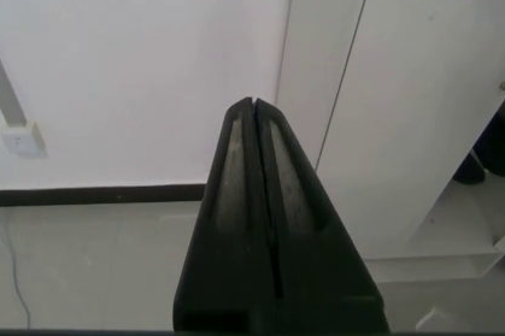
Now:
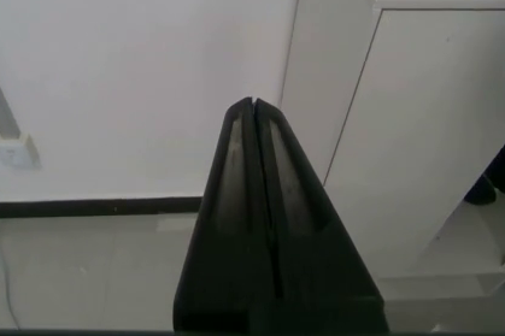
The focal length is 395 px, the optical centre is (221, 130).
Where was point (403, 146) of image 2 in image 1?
[392, 123]
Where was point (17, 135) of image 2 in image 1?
[23, 123]
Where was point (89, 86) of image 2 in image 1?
[93, 74]
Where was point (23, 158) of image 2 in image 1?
[29, 145]
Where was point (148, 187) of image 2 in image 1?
[151, 174]
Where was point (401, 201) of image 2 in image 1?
[393, 179]
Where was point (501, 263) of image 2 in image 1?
[493, 243]
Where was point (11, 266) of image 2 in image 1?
[18, 252]
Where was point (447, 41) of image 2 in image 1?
[430, 20]
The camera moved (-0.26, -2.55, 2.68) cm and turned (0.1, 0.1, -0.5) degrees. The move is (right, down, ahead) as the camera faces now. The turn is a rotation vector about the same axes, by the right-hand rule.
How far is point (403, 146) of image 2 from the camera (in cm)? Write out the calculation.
In image 1: (392, 123)
Lens distortion: small
Without the rotation = (392, 123) rotated by (-0.1, -0.1, 0.5) degrees = (391, 125)
Shift in y = 125 - 146 = -21 px
Pixels from centre = 125 - 130 = -5 px
Depth = (focal length * move down - pixels from centre * move ahead) / shift = (395 * (-2.55) - (-5) * 2.68) / (-21) = (-1007.25 - (-13.4)) / (-21) = -993.85 / (-21) = 47.3 cm
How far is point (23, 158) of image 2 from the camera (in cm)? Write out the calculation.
In image 1: (29, 145)
Lens distortion: small
Without the rotation = (29, 145) rotated by (-0.1, -0.1, 0.5) degrees = (28, 144)
Shift in y = 144 - 158 = -14 px
Pixels from centre = 144 - 130 = 14 px
Depth = (focal length * move down - pixels from centre * move ahead) / shift = (395 * (-2.55) - 14 * 2.68) / (-14) = (-1007.25 - 37.52) / (-14) = -1044.77 / (-14) = 74.6 cm
